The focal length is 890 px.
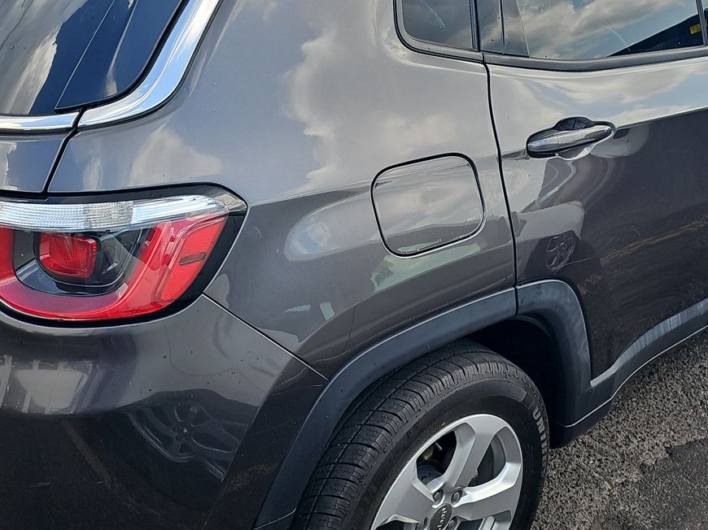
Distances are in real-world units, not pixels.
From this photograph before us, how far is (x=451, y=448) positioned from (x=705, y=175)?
42.8 inches

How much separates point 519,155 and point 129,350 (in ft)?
3.06

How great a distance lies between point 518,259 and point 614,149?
0.43 m

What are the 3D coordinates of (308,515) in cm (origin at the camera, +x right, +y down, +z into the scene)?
(-9, 49, 180)

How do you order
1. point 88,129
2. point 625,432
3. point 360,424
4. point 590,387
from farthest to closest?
point 625,432, point 590,387, point 360,424, point 88,129

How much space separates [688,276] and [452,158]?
3.61ft

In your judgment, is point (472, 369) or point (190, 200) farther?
point (472, 369)

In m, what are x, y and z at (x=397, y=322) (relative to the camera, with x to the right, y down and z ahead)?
(0.09, 0.11, 1.76)

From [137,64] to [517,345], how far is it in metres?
1.18

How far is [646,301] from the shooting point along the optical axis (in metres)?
2.43

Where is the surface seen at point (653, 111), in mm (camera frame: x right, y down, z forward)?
(783, -399, 2239)

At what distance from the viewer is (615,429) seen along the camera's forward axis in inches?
118

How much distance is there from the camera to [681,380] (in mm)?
3272

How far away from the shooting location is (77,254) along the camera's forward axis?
150 cm

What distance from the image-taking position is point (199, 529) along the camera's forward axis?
1.67 m

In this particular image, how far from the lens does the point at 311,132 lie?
1.63 metres

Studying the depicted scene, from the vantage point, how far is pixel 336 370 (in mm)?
1696

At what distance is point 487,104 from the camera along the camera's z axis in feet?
6.23

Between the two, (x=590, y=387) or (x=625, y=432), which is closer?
(x=590, y=387)

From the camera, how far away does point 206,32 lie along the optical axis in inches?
61.5

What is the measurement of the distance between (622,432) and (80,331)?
81.0 inches

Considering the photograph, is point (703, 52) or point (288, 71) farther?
point (703, 52)

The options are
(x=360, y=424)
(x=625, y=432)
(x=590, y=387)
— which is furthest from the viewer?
(x=625, y=432)
